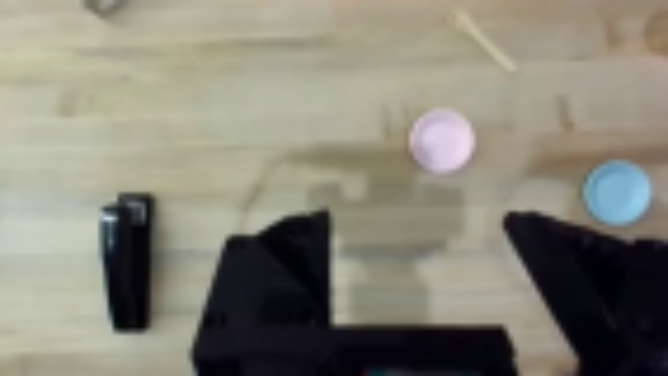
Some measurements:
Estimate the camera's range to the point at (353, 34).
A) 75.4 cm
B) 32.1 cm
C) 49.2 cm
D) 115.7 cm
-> C
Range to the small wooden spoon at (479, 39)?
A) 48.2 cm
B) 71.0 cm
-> A
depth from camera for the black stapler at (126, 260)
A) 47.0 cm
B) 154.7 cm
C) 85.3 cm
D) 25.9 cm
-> A
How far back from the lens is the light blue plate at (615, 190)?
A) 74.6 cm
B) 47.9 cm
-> B
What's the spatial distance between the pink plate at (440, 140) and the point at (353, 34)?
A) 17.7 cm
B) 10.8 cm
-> A
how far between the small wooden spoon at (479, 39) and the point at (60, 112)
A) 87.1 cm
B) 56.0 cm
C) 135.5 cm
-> B
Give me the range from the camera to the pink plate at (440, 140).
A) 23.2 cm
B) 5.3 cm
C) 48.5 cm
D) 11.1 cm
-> C
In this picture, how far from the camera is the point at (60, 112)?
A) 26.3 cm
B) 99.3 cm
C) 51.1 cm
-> C
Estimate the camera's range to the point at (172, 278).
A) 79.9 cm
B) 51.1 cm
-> B
